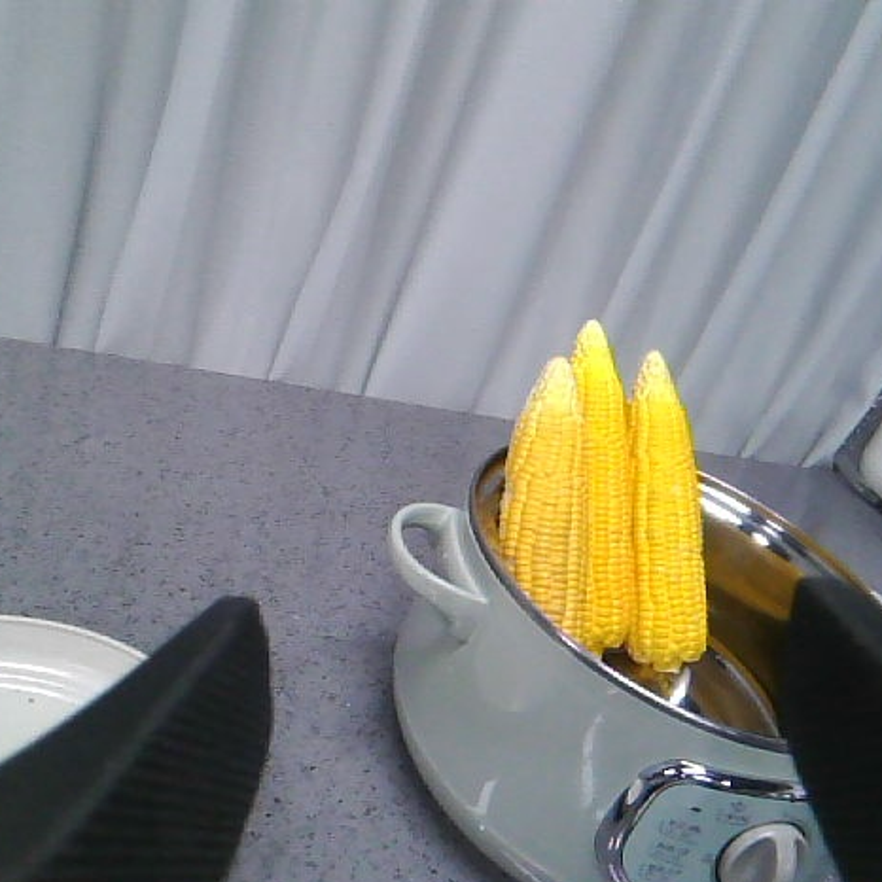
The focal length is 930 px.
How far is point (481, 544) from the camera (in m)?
0.420
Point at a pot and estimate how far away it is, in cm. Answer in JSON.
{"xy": [612, 784], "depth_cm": 37.8}
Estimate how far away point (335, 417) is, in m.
0.767
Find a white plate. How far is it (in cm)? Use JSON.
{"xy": [19, 672], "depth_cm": 41.6}
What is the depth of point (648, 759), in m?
0.372
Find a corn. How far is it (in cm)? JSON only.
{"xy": [667, 638], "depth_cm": 49.4}
